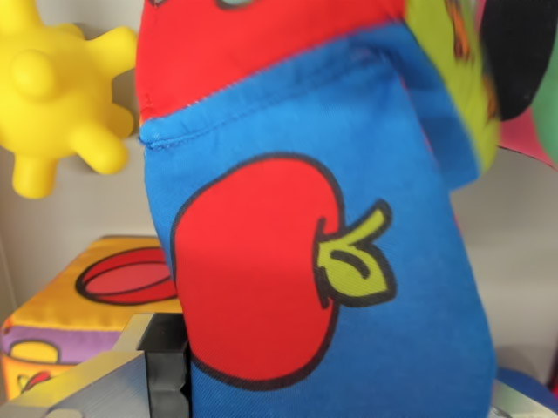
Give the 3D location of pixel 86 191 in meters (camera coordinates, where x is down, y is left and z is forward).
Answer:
(-0.009, 0.094, 0.209)

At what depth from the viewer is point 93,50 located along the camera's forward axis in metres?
0.16

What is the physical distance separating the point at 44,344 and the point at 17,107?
78 mm

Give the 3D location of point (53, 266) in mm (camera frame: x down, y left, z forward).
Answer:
(28, 113, 217)

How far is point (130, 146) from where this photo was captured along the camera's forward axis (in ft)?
0.67

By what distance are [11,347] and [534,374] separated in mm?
246

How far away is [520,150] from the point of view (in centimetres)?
14.9

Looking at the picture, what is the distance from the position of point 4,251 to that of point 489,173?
0.752 feet

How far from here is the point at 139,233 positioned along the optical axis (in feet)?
0.71

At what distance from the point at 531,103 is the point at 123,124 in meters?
0.16

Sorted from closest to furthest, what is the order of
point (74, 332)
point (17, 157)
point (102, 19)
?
point (74, 332) → point (17, 157) → point (102, 19)

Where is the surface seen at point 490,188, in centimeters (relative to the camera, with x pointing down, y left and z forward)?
(-1.0, -9.6, 20.9)

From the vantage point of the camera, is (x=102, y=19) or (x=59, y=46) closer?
(x=59, y=46)

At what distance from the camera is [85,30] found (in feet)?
0.62

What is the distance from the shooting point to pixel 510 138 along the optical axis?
0.502ft

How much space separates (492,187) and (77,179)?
194 mm

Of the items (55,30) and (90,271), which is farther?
(90,271)

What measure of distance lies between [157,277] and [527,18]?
0.525 feet

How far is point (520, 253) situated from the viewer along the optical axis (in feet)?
0.72

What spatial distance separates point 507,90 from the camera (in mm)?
154

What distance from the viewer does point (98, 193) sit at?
209mm

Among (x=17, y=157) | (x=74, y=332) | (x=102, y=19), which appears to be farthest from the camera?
(x=102, y=19)
